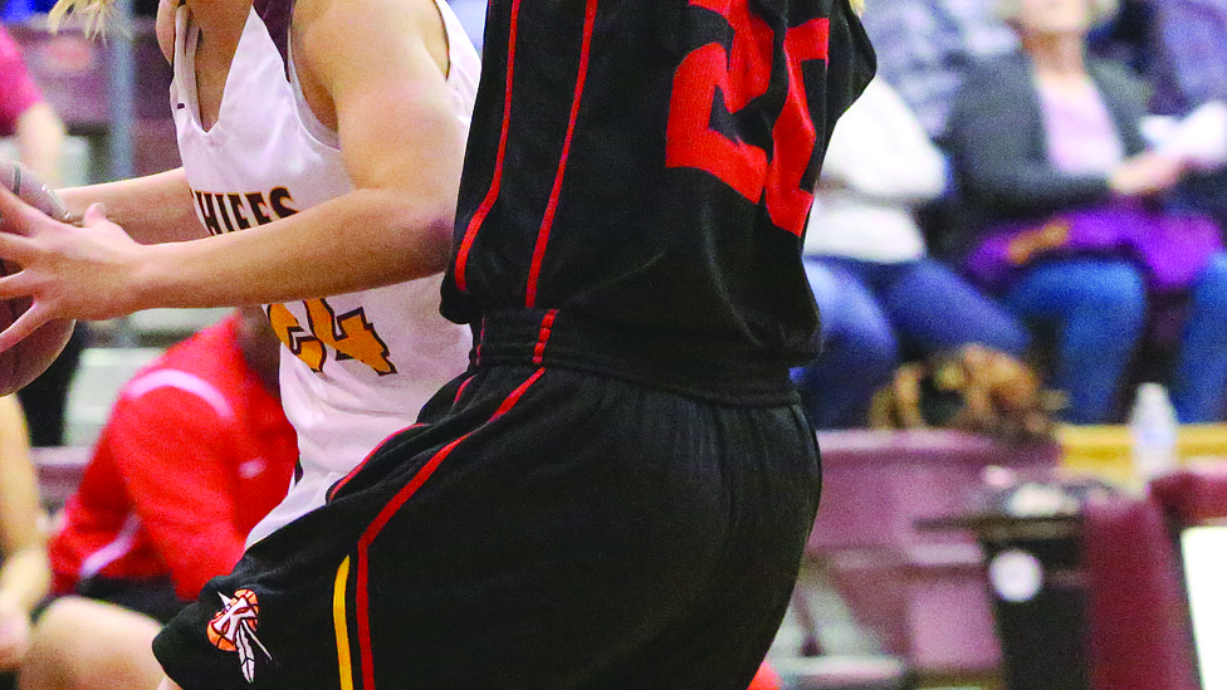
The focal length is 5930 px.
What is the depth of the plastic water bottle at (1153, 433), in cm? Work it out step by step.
Endpoints: (1148, 382), (1148, 482)
Real size ≈ 27.8 cm
Size in pixels = 482 − 382 = 100 px
Distance from the camera = focal length × real size ÷ size in pixels = 5930 × 27.8 ÷ 100 = 1648.5 cm
